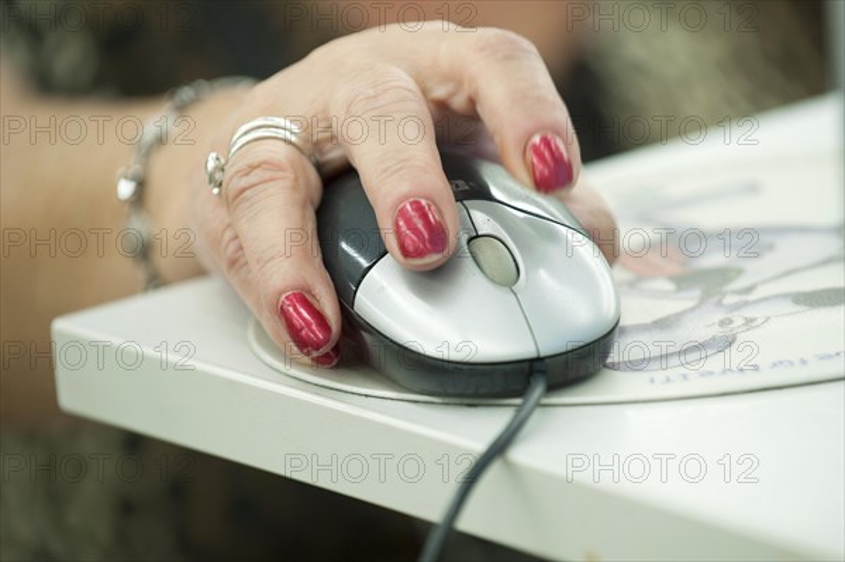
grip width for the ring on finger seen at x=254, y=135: 2 cm
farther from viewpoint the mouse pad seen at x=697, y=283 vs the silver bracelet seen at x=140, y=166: the silver bracelet
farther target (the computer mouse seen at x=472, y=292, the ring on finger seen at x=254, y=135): the ring on finger
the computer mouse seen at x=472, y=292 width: 6 cm
